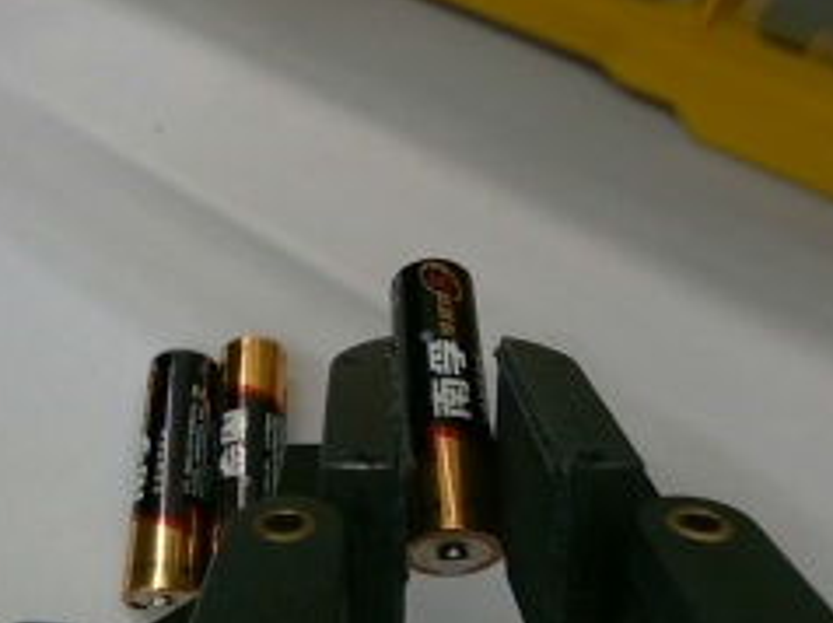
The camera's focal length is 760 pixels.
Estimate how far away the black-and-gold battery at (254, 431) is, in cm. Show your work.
Actual size: about 1.2 cm
Edges: (223, 431), (286, 433)
Size in the image = sqrt((286 - 223)^2 + (433 - 431)^2) = 63 px
Depth = focal length * actual size / size in the image = 760 * 1.2 / 63 = 14.5 cm
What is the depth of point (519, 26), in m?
0.216
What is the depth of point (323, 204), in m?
0.190
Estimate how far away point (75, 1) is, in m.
0.238
